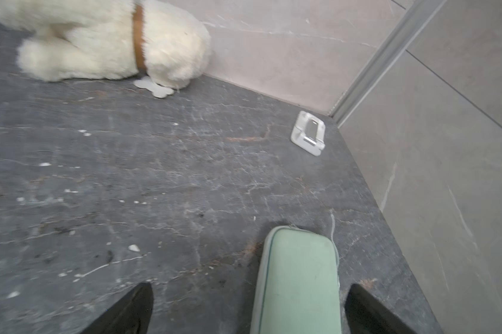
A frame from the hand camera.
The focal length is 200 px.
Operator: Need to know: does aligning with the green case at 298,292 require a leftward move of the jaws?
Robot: nope
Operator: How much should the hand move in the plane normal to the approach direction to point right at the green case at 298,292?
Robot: right: 0.039 m, down: 0.087 m
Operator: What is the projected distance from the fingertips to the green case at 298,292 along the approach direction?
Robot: 0.062 m
